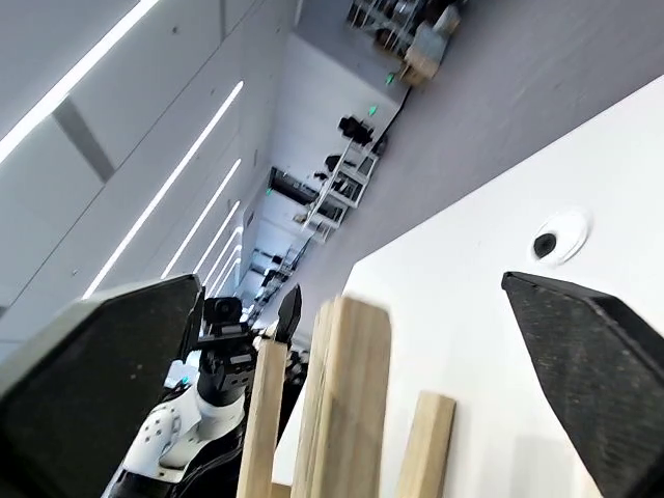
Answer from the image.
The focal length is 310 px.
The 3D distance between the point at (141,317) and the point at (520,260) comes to 13 in.
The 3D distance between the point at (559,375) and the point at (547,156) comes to 14 in.
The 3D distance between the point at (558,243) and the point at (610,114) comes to 5 in.
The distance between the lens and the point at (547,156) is 14 in.
